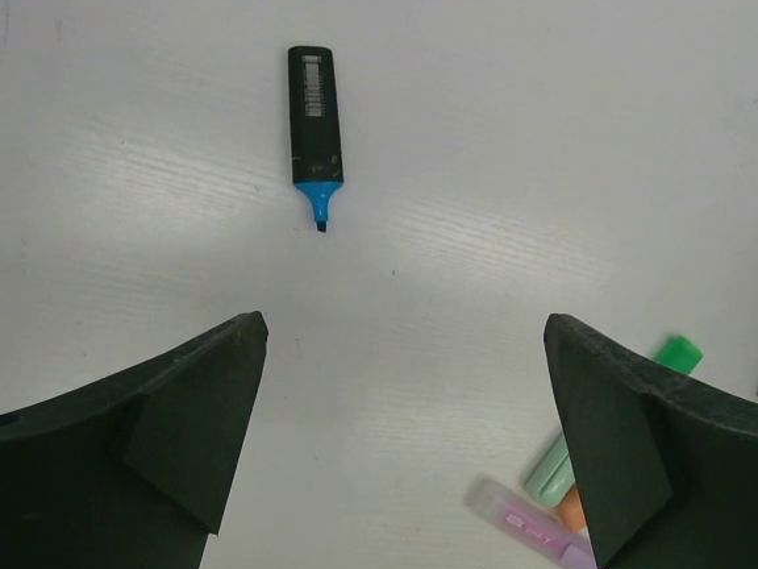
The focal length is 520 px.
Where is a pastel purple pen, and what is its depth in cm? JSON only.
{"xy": [492, 502], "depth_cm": 33.9}
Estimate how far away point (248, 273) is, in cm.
28.2
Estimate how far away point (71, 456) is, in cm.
6.9
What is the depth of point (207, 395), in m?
0.112
